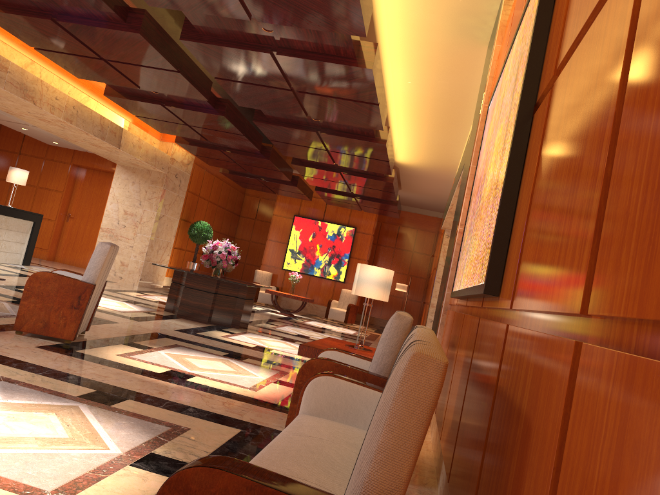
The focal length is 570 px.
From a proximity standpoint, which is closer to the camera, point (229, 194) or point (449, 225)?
point (449, 225)

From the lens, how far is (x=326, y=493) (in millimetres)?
1316

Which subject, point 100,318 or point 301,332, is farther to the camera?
point 301,332

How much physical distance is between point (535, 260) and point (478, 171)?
2396mm

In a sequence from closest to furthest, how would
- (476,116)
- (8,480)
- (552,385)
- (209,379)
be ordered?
(552,385) → (8,480) → (209,379) → (476,116)

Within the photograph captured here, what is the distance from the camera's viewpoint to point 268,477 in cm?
130

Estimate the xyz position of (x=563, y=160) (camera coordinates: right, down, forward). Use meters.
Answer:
(0.61, -0.17, 1.48)

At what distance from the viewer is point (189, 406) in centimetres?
398

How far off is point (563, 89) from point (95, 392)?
3.45 m

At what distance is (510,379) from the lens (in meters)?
1.60

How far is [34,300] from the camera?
5.09 metres

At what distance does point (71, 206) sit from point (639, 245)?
16632 mm

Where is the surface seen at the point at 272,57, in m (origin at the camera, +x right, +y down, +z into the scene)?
(-0.63, -1.81, 6.19)

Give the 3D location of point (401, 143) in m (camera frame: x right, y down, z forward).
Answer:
(1.49, -1.69, 11.85)

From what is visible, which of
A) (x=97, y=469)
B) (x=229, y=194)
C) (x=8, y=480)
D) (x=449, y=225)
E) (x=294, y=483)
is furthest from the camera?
(x=229, y=194)

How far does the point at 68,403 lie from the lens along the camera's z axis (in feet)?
11.3

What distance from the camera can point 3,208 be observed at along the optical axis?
11.2m

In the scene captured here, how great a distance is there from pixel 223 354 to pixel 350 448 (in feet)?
14.1

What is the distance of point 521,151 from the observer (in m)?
2.18

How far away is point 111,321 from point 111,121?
17.3 ft

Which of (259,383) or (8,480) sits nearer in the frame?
(8,480)

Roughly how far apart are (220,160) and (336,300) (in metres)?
6.08

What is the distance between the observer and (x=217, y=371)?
541cm
